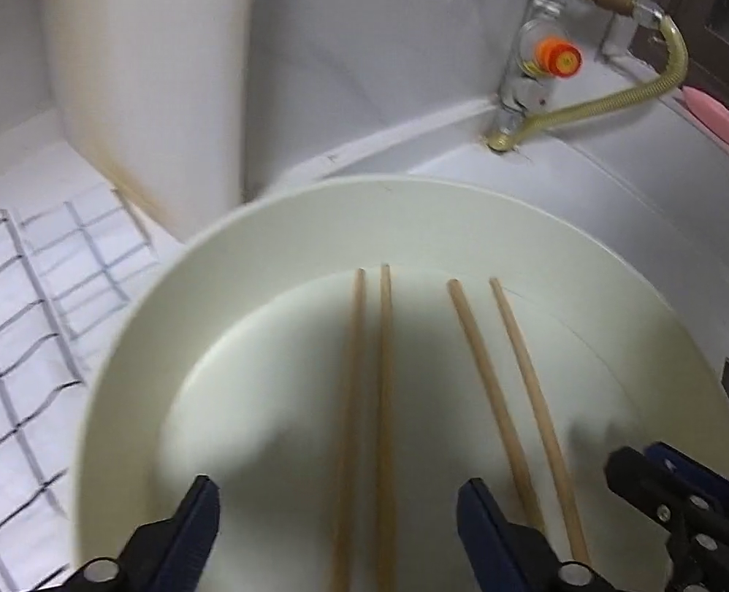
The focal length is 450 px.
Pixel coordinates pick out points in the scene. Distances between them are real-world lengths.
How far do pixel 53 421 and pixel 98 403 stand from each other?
95 mm

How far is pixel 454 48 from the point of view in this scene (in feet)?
1.05

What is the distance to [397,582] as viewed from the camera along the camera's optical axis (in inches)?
5.91

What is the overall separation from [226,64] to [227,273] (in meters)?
0.09

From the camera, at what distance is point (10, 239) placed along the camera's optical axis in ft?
0.77

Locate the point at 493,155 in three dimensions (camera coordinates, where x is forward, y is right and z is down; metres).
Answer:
(0.423, 0.129, -0.144)

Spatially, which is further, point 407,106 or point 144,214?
point 407,106

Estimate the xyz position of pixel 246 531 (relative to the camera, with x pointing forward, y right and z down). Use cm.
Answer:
(15.4, -4.6, 9.2)

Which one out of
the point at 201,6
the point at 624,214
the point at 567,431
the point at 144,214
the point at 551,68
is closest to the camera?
the point at 201,6

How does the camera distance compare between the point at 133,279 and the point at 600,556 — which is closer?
the point at 600,556

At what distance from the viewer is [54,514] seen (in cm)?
15.5

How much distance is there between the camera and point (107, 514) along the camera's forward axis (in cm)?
11.5

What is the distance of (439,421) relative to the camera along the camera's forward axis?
20.0 centimetres

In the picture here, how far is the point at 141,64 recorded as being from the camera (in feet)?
0.65

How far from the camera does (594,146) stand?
0.39 m

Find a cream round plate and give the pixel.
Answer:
(135, 350)

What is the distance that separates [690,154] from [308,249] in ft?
1.18
